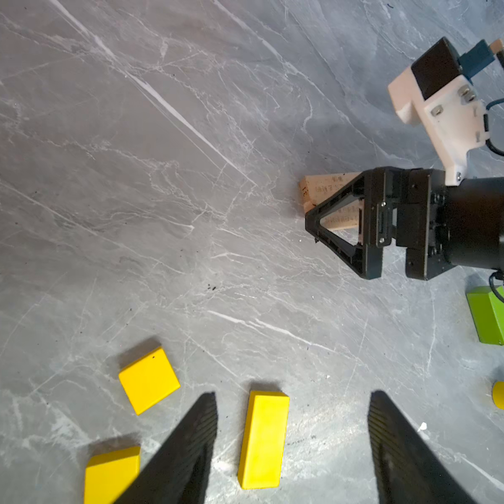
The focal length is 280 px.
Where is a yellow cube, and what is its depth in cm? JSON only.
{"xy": [269, 405], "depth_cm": 22.6}
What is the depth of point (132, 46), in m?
0.241
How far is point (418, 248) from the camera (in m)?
0.176
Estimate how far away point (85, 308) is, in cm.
20.0
